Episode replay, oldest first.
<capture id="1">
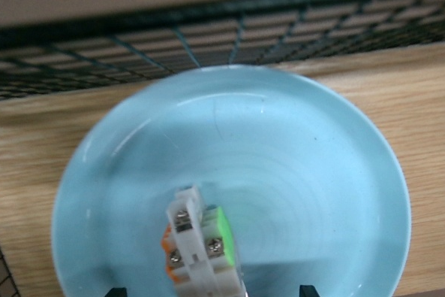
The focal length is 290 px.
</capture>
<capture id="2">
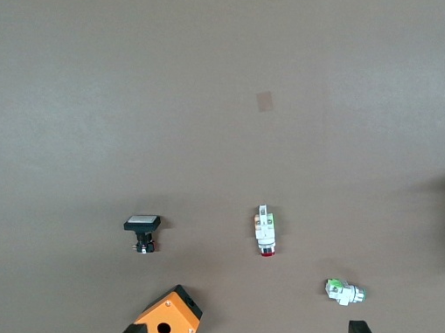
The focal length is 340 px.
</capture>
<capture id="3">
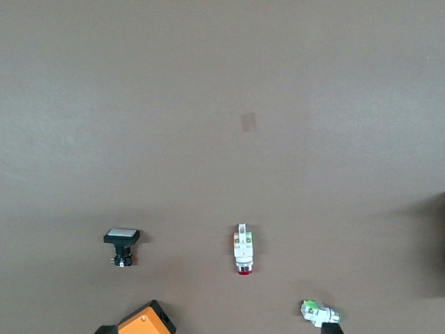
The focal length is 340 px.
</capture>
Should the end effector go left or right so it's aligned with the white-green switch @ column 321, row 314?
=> right
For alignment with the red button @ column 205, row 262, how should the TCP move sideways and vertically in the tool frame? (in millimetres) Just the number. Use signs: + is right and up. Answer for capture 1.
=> -2, +30
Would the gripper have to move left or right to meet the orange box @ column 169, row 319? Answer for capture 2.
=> left
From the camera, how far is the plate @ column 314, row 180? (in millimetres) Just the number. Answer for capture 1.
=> 162
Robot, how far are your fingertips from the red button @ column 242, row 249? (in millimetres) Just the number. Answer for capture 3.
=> 388
